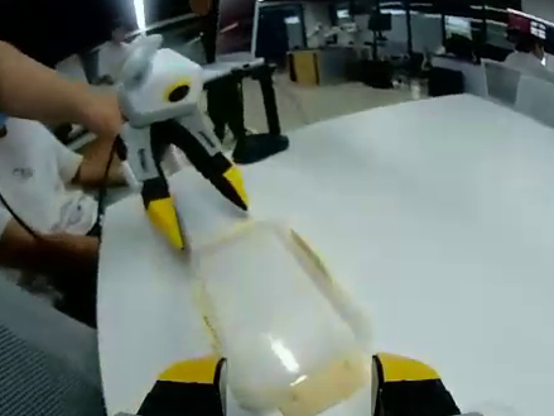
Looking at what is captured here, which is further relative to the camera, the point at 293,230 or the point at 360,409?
the point at 293,230

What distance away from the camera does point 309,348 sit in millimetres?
176

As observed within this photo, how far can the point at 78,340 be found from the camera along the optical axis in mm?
191

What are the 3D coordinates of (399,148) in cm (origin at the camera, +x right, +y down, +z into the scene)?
(20.9, -10.6, 42.1)

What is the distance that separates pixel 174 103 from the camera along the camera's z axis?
0.236m

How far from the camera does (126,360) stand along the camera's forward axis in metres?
0.181

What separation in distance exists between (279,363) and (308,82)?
15.775ft

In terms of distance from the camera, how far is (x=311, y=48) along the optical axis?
418.2 centimetres

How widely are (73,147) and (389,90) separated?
4.202m

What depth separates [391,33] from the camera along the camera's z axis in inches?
136.51

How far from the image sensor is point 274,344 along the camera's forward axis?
0.183m

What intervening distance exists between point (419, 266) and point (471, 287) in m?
0.055

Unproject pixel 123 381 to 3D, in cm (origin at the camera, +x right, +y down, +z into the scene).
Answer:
(-13.6, 14.2, 16.5)

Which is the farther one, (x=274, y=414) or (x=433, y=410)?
(x=274, y=414)

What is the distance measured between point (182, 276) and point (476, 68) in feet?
13.824

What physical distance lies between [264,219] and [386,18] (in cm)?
474.6

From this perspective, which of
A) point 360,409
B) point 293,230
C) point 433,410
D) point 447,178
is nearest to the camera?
point 433,410

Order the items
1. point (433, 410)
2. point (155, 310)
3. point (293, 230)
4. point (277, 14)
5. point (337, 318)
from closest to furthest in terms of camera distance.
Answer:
point (433, 410) → point (337, 318) → point (155, 310) → point (293, 230) → point (277, 14)

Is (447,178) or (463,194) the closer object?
(463,194)

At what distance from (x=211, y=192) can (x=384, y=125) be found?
0.379 m

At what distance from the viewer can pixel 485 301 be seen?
0.169 meters

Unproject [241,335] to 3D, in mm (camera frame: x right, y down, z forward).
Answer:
(-29, 100, 194)

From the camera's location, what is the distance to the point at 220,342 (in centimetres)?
19.1
